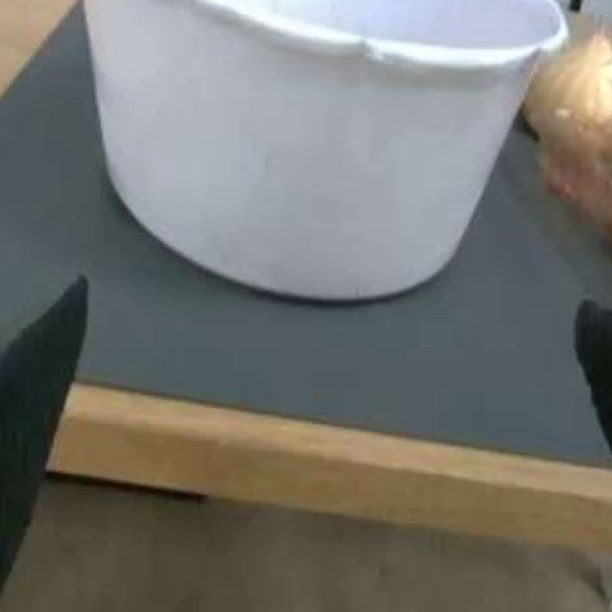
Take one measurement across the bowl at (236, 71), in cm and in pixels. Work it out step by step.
Physical span ≈ 18.1 cm
Opposite edges: (86, 17), (494, 166)
Apparent span = √((494 − 86)² + (166 − 17)²) = 434 px
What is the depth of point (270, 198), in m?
0.254
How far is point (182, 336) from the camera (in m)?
0.254
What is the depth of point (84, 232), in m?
0.287
